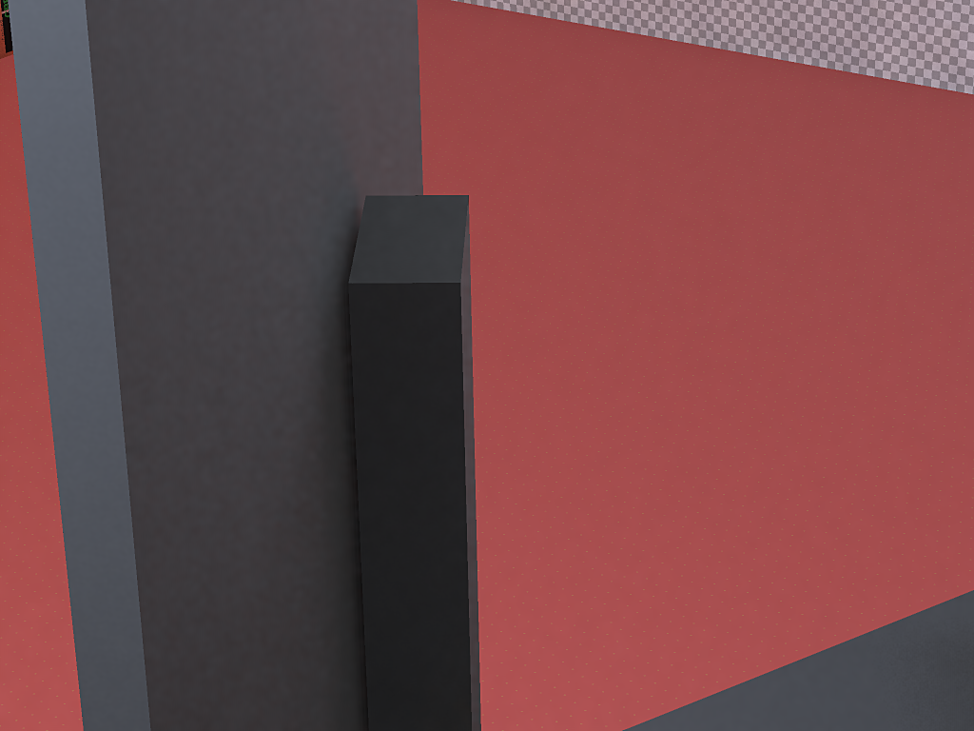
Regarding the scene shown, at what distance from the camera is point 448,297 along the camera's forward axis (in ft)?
1.782

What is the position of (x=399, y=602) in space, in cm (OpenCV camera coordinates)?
(-2.1, 5.6, 57.6)

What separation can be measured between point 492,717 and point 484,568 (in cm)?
27.2

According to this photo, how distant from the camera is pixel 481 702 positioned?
7.299 ft

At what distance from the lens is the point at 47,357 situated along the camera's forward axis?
269 millimetres

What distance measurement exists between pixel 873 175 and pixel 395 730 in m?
2.944

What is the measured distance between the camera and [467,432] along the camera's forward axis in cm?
57.5

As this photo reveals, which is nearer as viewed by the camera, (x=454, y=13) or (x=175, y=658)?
(x=175, y=658)

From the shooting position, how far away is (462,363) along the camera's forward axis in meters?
0.550

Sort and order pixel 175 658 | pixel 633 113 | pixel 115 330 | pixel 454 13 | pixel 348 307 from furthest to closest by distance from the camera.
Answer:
pixel 454 13
pixel 633 113
pixel 348 307
pixel 175 658
pixel 115 330

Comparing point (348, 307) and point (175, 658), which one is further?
point (348, 307)

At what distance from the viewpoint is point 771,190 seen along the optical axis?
11.185 feet

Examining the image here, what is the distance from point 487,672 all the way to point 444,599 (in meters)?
1.712

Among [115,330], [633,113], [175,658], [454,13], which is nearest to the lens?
[115,330]

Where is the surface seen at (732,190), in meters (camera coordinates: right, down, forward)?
(0.344, -0.244, 3.412)

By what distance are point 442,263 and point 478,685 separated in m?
0.139

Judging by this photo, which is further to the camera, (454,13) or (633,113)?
(454,13)

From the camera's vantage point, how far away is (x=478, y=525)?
8.309 feet

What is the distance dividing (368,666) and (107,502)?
31.3 cm

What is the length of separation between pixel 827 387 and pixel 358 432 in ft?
7.554

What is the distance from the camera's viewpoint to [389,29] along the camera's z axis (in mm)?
700

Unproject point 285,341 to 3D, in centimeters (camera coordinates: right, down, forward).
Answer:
(-3.6, -0.4, 43.2)

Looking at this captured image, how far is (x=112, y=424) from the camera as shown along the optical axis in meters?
0.272
